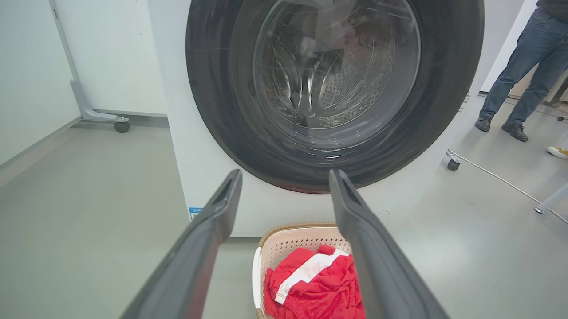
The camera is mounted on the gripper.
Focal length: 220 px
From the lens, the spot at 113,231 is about 58 centimetres away.
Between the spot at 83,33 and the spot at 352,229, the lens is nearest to the spot at 352,229.
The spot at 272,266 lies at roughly 51 centimetres from the camera.
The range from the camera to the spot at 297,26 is 34 centimetres.
